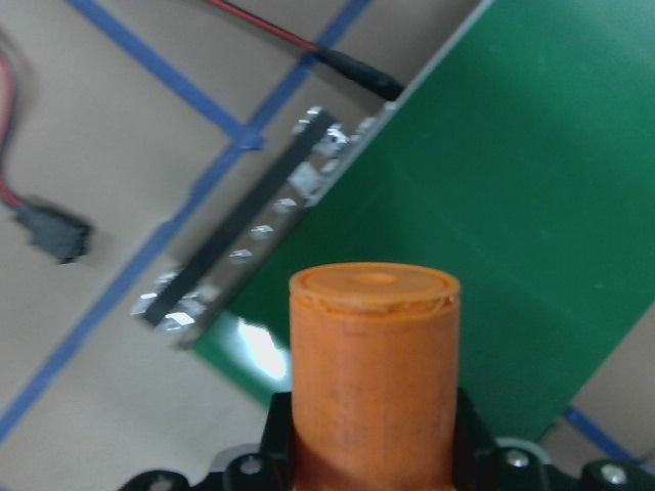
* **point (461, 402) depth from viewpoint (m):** 0.139
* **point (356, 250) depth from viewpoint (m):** 0.198
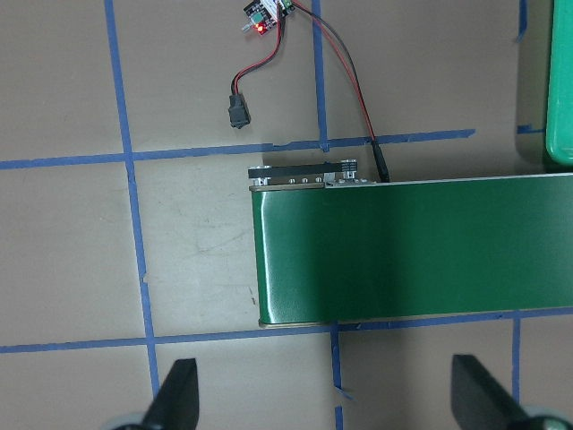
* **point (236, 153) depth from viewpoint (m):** 0.509
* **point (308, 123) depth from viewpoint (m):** 0.504
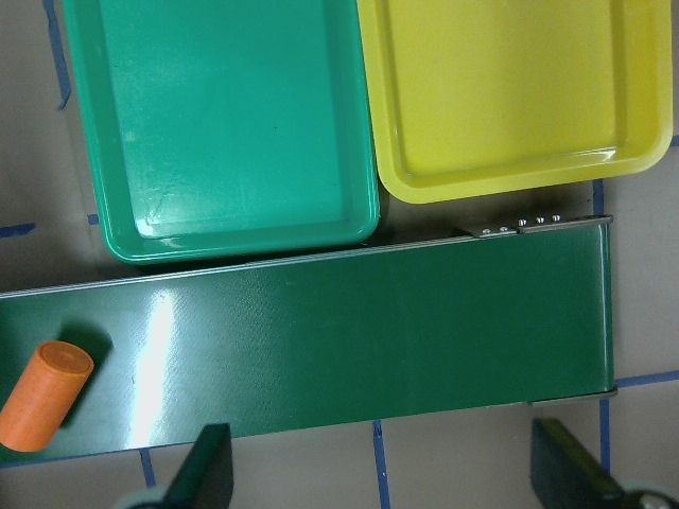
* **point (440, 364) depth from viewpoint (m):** 0.428
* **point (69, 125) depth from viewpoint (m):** 0.455
